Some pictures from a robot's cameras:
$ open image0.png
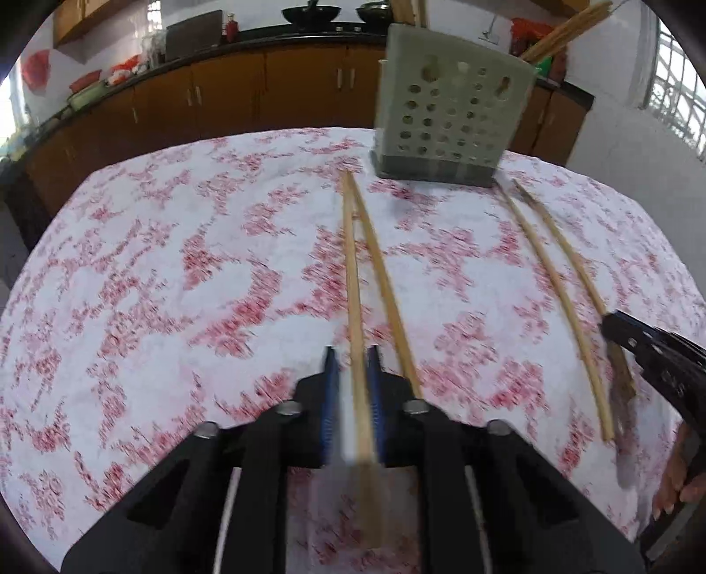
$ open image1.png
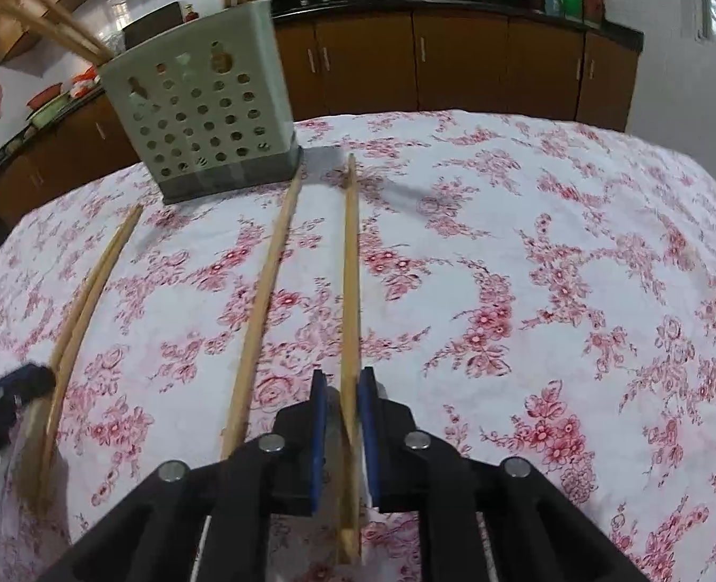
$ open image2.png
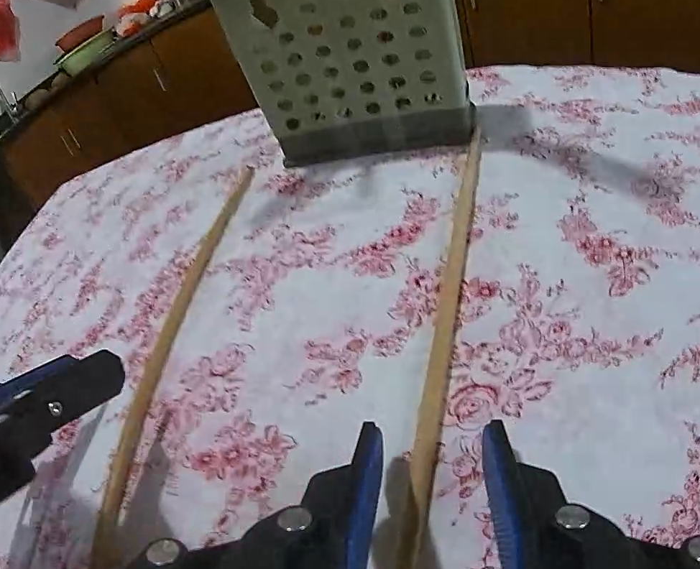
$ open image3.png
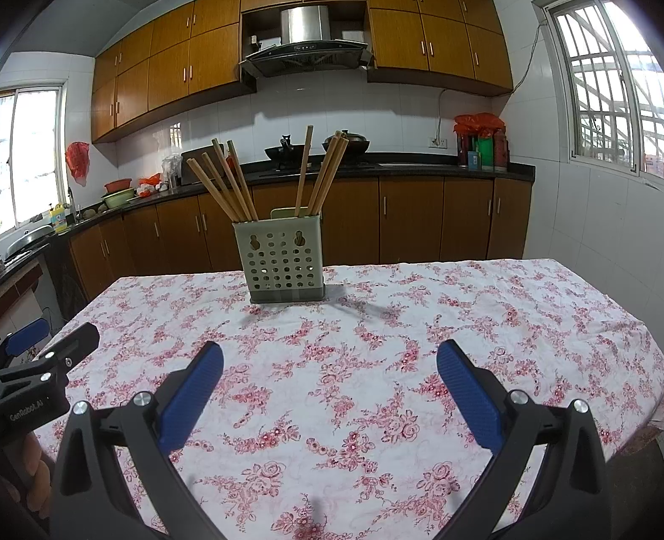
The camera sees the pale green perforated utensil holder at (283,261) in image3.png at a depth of 40.0 centimeters.
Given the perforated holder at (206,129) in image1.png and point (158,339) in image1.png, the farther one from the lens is the perforated holder at (206,129) in image1.png.
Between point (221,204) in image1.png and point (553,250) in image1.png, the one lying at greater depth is point (221,204) in image1.png.
